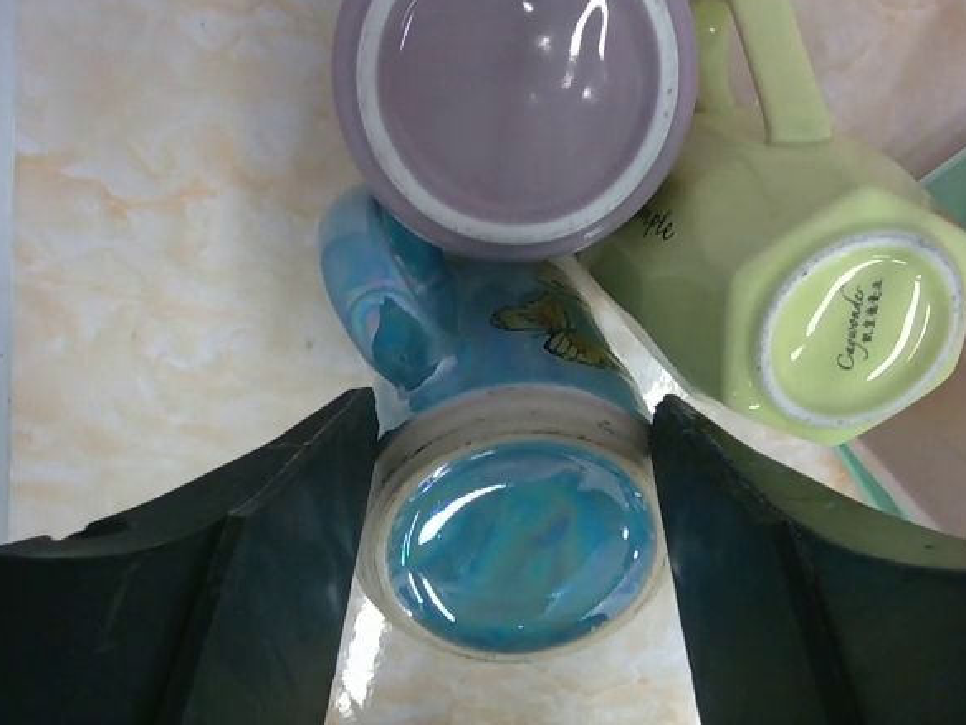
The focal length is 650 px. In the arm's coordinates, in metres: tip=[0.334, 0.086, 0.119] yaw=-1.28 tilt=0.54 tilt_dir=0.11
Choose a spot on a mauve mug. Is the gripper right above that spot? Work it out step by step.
Mauve mug: at (515, 67)
Spot straight below the gripper: (510, 411)
Offset right in the image ≈ 0.003 m
Offset up in the image ≈ 0.074 m
Image right, in the arm's axes = (cos(yaw), sin(yaw)) = (cos(-1.28), sin(-1.28)) = (0.287, -0.958)
Image up, in the arm's axes = (-sin(yaw), cos(yaw)) = (0.958, 0.287)
Move = offset right × image right + offset up × image up = 0.003 × (0.287, -0.958) + 0.074 × (0.958, 0.287) = (0.072, 0.018) m
New position = tip + move = (0.334, 0.086) + (0.072, 0.018) = (0.406, 0.104) m
Length of the move = √(0.072² + 0.018²) = 0.074 m
Lined up (within 0.02 m)? 0.074 ≥ 0.02, so no
